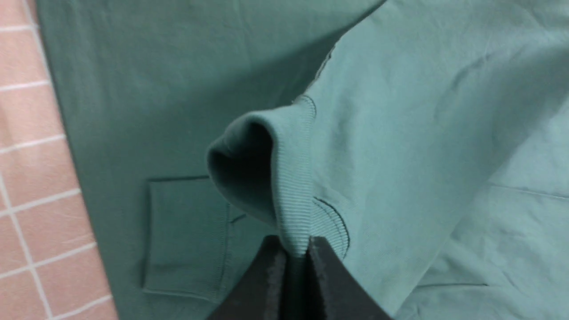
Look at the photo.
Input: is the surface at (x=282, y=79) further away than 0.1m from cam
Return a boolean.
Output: true
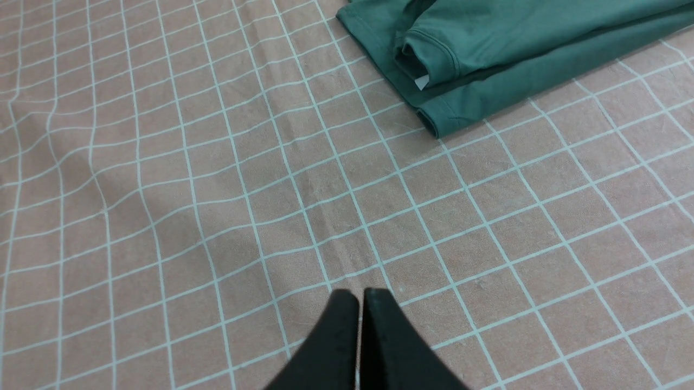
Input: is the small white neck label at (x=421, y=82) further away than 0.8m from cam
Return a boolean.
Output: false
